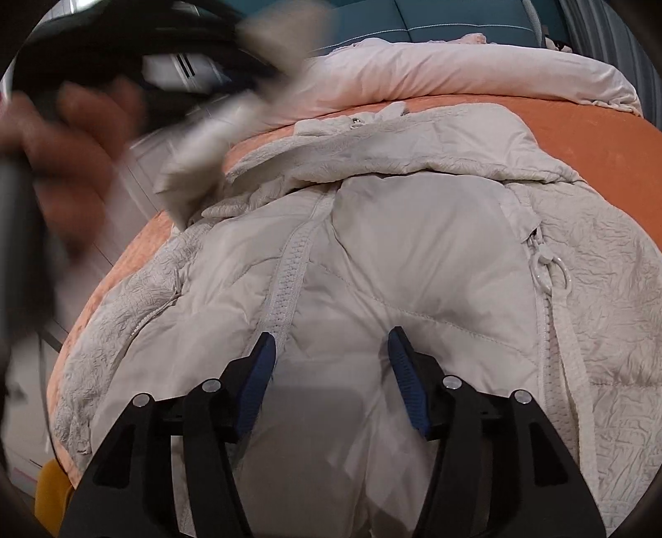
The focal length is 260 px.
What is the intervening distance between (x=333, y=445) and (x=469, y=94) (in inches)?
30.96

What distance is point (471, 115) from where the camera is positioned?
8.51 inches

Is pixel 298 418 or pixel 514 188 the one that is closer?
pixel 298 418

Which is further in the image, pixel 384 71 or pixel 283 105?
pixel 283 105

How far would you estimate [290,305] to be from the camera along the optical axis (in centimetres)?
13.4

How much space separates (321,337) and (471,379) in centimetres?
7.3

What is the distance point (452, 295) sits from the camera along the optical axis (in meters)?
0.113

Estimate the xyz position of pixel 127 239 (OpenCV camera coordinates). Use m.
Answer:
(-1.064, -0.158, 1.012)

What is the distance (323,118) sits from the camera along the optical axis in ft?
2.309

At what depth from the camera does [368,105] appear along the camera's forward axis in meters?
0.655

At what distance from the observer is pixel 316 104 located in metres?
0.718

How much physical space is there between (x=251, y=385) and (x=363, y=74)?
2.688 ft

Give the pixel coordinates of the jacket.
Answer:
(393,257)

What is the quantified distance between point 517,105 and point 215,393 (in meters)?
0.698

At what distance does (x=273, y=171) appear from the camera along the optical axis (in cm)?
24.6

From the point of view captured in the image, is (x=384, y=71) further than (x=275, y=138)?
No

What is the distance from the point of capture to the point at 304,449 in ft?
0.276

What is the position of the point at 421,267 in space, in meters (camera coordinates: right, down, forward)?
(0.048, -0.001, 0.129)
